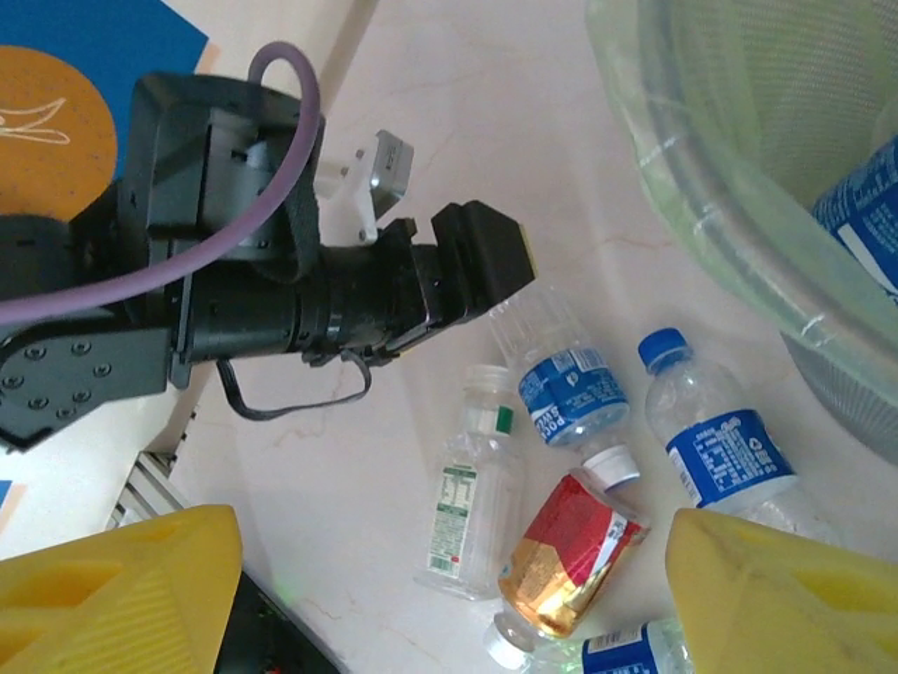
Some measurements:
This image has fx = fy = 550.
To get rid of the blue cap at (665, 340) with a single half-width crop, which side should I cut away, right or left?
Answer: right
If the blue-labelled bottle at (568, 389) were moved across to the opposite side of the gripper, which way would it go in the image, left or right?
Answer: left
